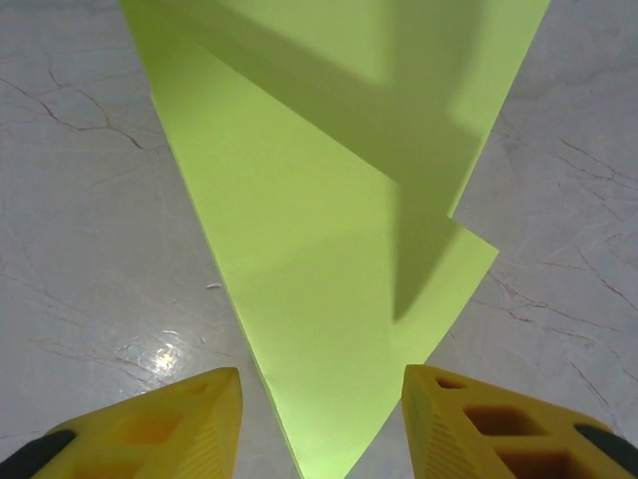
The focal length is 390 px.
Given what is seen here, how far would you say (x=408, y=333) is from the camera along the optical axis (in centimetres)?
10.8

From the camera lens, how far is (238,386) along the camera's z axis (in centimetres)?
9.2

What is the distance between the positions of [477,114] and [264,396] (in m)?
0.10

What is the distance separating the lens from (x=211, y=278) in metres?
0.12

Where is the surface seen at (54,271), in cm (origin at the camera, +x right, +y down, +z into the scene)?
(-8.0, 1.0, 12.0)

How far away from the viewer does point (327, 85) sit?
0.11 m

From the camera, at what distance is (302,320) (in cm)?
10.9

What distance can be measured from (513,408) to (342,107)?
3.37 inches

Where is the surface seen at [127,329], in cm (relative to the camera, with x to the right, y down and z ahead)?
(-5.8, 2.7, 12.0)

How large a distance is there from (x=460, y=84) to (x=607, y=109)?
0.04 metres

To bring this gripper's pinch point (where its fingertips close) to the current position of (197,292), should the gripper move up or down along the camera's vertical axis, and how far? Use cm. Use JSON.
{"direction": "up", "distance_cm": 1.9}

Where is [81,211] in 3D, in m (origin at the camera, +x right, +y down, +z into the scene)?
(-0.071, -0.009, 0.118)

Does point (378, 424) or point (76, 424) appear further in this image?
point (378, 424)

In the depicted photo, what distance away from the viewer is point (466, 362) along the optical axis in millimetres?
117

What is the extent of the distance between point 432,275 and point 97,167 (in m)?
0.10

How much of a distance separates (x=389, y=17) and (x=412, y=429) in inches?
4.22

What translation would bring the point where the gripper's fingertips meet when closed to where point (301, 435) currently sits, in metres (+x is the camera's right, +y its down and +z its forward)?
(-0.005, 0.021, 0.020)

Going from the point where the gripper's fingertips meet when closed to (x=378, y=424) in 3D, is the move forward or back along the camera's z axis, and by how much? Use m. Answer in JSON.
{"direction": "forward", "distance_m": 0.019}

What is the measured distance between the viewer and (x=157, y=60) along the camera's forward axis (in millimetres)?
107

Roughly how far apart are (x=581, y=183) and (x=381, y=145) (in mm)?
59

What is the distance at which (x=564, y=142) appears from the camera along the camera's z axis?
0.11 meters

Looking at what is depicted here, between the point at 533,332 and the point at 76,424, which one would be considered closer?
the point at 76,424

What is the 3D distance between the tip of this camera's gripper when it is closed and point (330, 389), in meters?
0.02

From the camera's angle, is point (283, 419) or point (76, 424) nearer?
point (76, 424)

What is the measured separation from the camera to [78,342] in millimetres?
121
